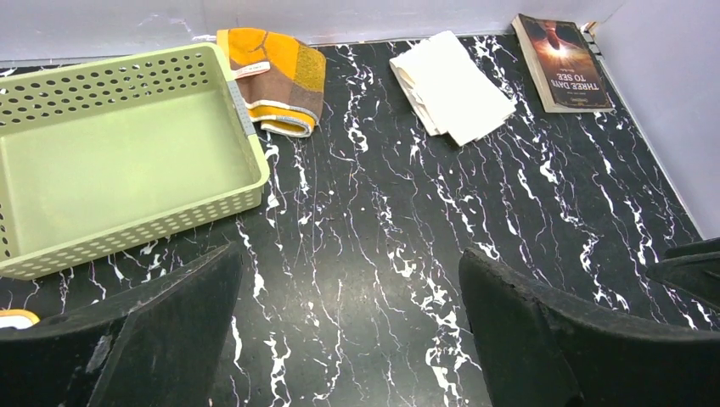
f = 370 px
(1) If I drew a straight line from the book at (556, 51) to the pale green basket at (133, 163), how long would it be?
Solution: 0.744 meters or so.
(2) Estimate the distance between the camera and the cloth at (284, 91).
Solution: Somewhere near 0.507 meters.
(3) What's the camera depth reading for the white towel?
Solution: It's 0.563 meters away.
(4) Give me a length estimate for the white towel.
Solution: Around 0.183 meters, longest side.
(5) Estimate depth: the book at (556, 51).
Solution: Maybe 0.691 meters.
